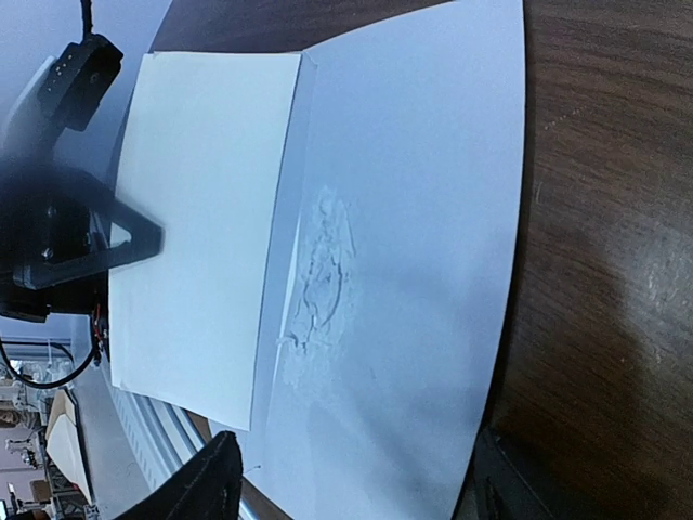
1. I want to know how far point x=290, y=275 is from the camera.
15 centimetres
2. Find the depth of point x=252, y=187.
16 centimetres
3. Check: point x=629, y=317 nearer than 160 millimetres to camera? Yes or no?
yes
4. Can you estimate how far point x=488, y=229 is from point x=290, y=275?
8 centimetres
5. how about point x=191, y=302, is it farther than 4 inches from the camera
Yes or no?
yes
